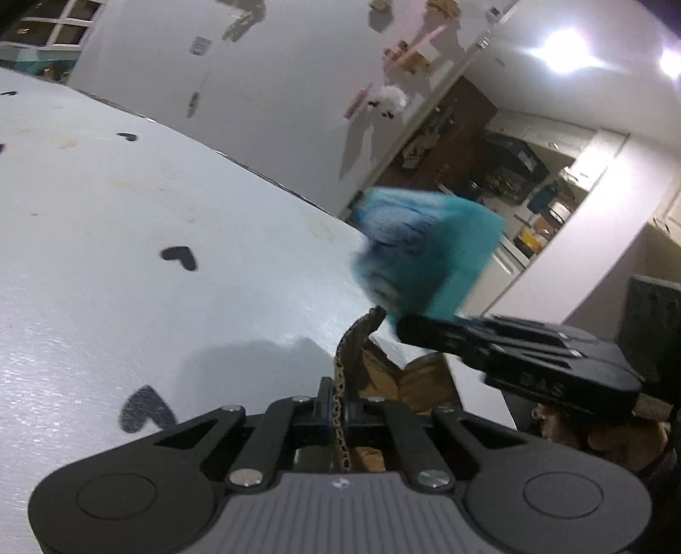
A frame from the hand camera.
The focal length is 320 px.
Could you check if the spot at (372, 413) is closer to the camera than 0.2 meters? yes
Could you estimate how far the spot at (210, 65) is from the camera? No need to be exact. About 0.65 meters.
Taking 1.1 meters as the threshold, is the spot at (206, 98) beyond it from the camera? no
what depth is the spot at (193, 232) at
No need to be exact. It's about 0.22 meters away.
So which is further, the spot at (607, 273) or the spot at (513, 98)? The spot at (513, 98) is farther.
Determine whether the spot at (478, 260) is positioned at a distance of less than 0.1 meters from the camera. no
How far would I have to move to get from the spot at (607, 273) to the spot at (210, 65) in a straight line? No need to be exact. It's about 1.69 meters.
